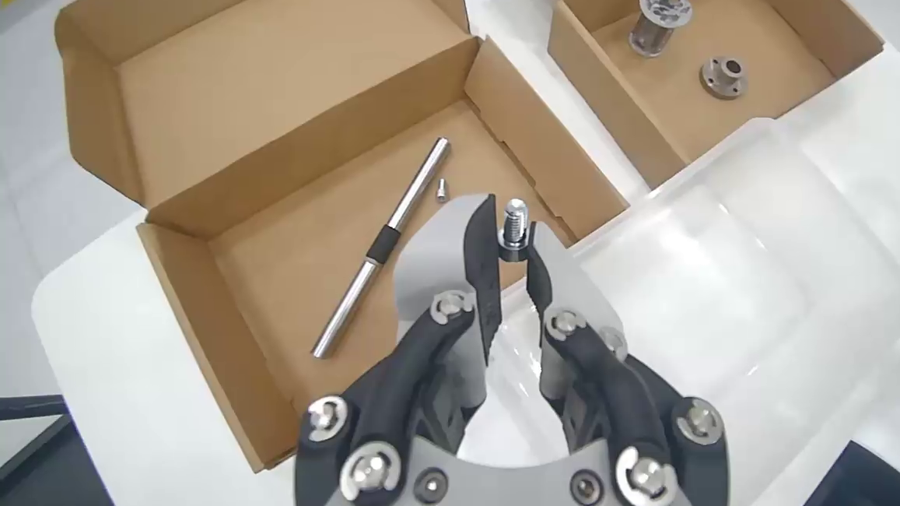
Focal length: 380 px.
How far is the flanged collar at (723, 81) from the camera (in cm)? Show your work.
Real span ≈ 4.7 cm
Endpoints: (723, 57), (723, 99)
Span in pixels = 99 - 57 = 42 px
Depth = focal length × real span / span in pixels = 380 × 4.7 / 42 = 42.5 cm
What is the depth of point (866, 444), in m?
0.53
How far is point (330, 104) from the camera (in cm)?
30.8
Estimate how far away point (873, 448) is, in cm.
52.8
